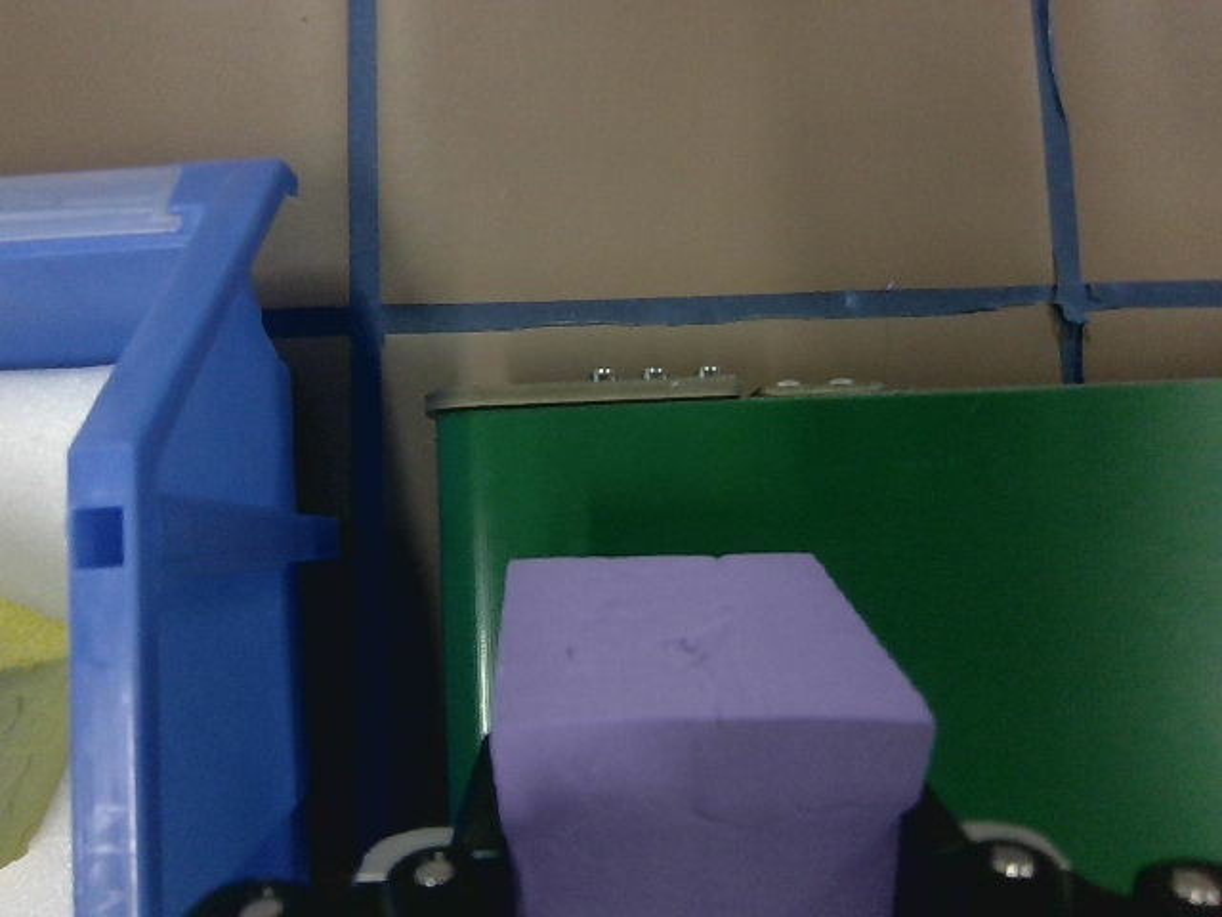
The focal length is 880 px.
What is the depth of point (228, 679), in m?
0.204
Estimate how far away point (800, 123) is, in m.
0.307
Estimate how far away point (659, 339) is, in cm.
29.9
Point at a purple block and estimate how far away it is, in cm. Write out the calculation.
Position in the image: (711, 740)
Endpoints: (493, 735), (932, 735)
Size in pixels = 932 - 493 = 439 px
Actual size ≈ 6.2 cm
Distance = focal length * actual size / size in pixels = 880 * 6.2 / 439 = 12.4 cm
